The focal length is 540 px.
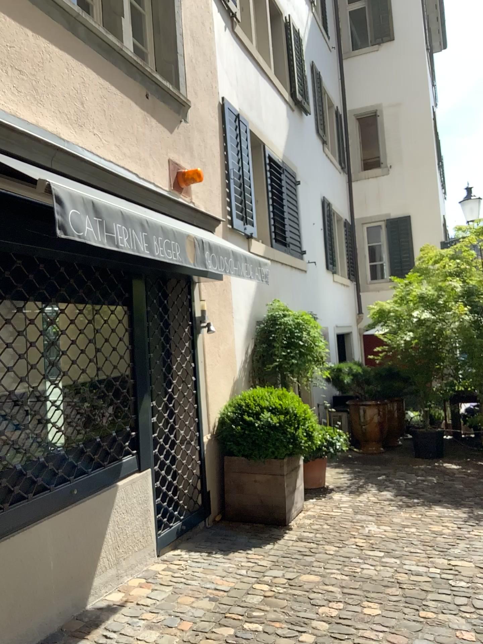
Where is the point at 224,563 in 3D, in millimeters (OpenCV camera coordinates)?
(-129, 1684, 3713)

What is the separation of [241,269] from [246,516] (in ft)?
7.44

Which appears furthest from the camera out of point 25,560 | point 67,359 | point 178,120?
point 178,120

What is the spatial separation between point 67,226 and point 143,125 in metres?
2.25

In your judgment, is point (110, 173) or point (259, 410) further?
point (259, 410)

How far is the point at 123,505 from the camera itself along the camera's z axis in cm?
351

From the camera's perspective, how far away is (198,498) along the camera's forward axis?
4684mm

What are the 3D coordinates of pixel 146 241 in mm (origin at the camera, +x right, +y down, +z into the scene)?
(-477, -388, 2648)

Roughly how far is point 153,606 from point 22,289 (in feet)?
6.30

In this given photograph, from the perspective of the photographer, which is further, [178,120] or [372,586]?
[178,120]

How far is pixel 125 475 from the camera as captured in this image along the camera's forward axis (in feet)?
11.7

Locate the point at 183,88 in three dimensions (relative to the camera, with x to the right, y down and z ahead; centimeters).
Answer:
(-52, -204, 472)

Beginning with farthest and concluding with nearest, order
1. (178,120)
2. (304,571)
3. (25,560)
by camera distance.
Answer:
(178,120) → (304,571) → (25,560)

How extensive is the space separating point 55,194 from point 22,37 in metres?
1.35

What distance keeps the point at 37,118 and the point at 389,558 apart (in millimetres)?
3554

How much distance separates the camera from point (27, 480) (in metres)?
2.74

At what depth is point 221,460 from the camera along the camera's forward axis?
475 centimetres

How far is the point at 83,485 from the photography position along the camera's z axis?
3.14 m

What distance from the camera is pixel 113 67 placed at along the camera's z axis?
367cm

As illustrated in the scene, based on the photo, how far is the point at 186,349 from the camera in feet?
15.2

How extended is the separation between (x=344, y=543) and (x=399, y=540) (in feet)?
1.36

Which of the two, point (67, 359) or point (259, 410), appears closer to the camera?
point (67, 359)

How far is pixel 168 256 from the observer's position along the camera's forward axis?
289 centimetres
